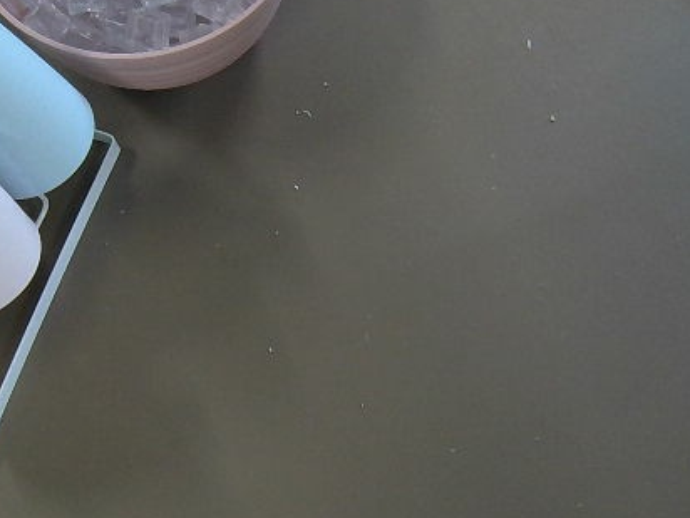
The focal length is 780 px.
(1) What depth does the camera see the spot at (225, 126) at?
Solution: 528 mm
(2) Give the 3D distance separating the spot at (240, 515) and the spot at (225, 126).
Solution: 252 mm
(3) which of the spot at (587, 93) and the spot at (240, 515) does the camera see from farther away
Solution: The spot at (587, 93)
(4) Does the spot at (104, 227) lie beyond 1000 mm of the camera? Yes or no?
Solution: No
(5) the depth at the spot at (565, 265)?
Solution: 501 mm
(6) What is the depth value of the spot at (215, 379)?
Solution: 471 mm
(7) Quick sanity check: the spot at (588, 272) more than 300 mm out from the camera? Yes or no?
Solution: Yes
